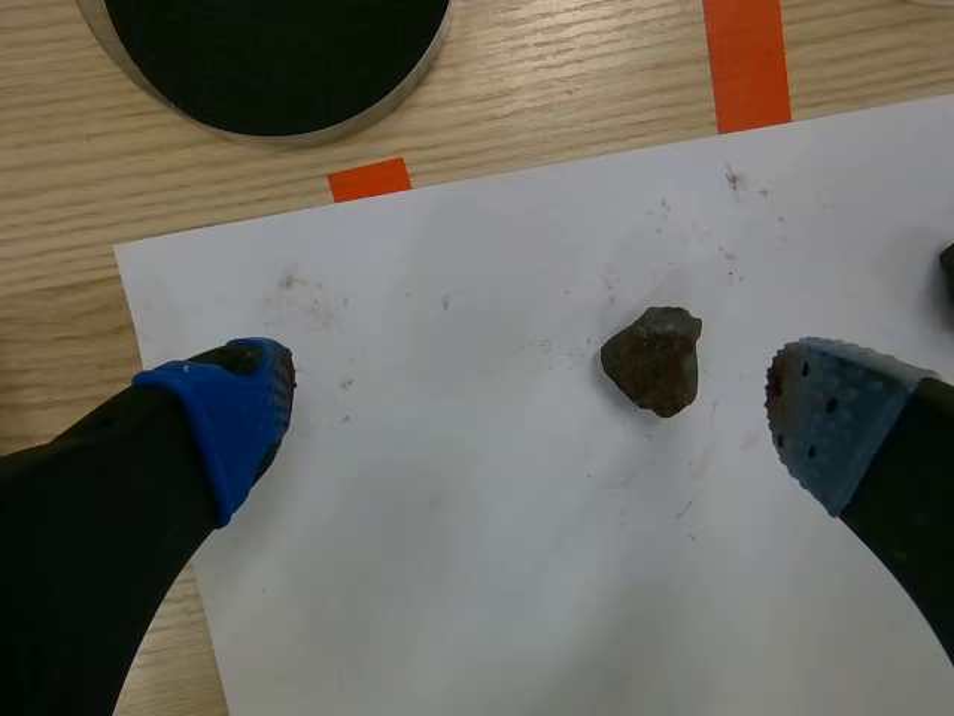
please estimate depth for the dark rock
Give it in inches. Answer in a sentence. I'd say 5.6 in.
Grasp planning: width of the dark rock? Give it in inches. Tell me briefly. Around 1.0 in across.
